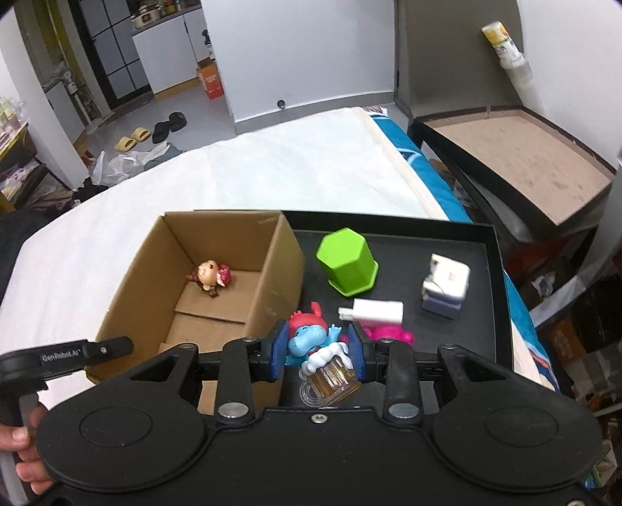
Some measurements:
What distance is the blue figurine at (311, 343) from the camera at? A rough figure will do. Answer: Roughly 13 centimeters.
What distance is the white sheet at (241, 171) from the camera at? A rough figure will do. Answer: Roughly 47 centimeters.
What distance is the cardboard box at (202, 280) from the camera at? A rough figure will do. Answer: Roughly 30 centimeters.
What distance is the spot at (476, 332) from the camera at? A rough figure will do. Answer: Roughly 26 centimeters.
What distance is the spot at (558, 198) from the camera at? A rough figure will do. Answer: Roughly 37 centimeters.
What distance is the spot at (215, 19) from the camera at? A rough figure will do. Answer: Roughly 91 centimeters.
